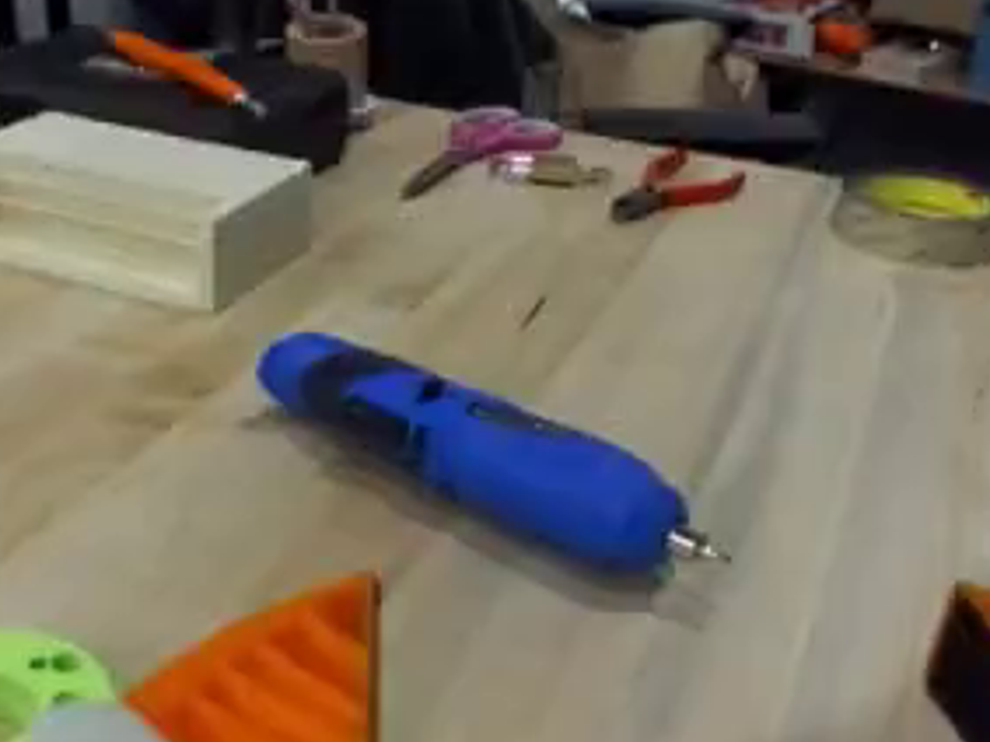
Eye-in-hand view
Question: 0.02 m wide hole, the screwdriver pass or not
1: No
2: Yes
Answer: 1

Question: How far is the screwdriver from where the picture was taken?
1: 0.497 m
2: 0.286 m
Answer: 1

